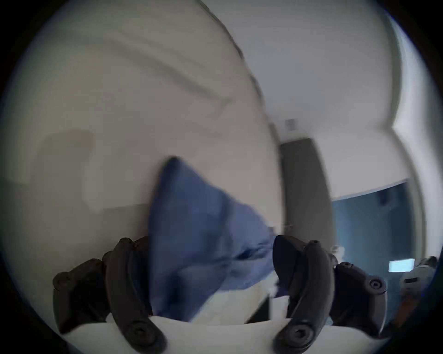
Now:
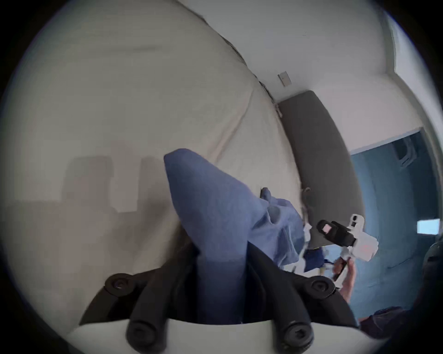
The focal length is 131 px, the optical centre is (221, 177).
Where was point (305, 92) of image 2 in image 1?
[305, 139]
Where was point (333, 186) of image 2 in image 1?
[314, 227]
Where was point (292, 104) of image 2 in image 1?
[292, 147]
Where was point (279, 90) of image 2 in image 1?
[284, 132]
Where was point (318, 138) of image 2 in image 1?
[309, 183]
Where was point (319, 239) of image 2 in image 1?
hidden
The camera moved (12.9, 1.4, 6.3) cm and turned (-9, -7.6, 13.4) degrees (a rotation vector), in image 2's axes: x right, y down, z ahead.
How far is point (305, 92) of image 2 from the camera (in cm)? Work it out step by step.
In image 1: (305, 139)
Lens distortion: too large to triangulate
Estimated depth ≈ 105.8 cm
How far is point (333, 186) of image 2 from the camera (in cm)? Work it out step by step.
In image 1: (314, 227)
Lens distortion: too large to triangulate
Estimated depth ≈ 74.7 cm
